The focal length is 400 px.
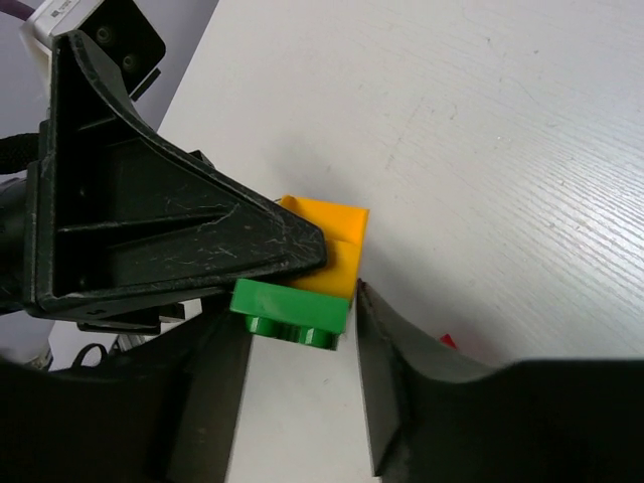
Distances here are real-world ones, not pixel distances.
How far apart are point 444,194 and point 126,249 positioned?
0.770ft

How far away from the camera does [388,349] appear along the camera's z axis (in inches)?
3.35

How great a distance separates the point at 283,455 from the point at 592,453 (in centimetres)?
38.5

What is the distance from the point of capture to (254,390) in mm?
399

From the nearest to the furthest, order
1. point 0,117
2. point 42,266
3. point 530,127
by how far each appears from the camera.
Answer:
1. point 42,266
2. point 530,127
3. point 0,117

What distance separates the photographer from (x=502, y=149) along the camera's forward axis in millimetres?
274

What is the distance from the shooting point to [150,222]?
12.2cm

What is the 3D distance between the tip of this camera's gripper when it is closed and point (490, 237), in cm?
17.6

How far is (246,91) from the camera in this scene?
46.4cm

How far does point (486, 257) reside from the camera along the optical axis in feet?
0.896

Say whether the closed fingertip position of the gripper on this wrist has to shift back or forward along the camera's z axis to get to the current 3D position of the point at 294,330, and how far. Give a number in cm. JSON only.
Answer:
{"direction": "back", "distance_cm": 3.2}

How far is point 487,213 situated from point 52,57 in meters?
0.256

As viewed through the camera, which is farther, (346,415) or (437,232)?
(346,415)

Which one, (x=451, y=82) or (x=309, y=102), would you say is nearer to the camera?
(x=451, y=82)

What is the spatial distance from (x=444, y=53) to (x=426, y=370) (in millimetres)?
308

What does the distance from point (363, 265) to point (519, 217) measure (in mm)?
126

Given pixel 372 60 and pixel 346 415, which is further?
pixel 372 60

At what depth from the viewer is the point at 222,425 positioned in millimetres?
93

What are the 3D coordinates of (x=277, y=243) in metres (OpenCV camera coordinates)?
(-0.014, -0.001, 0.121)

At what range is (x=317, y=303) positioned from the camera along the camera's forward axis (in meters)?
0.110

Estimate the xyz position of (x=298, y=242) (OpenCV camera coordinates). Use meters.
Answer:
(-0.007, -0.002, 0.121)

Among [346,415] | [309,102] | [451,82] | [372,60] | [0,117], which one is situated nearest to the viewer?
[451,82]

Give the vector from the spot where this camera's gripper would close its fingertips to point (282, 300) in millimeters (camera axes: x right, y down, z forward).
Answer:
(-5, -2, -38)

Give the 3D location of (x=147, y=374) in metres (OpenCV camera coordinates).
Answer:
(-0.028, 0.020, 0.063)

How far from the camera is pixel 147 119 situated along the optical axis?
600mm

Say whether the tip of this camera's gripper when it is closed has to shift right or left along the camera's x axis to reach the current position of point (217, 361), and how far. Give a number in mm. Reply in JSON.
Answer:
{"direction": "left", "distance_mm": 18}

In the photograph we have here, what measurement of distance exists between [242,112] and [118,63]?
28.1cm
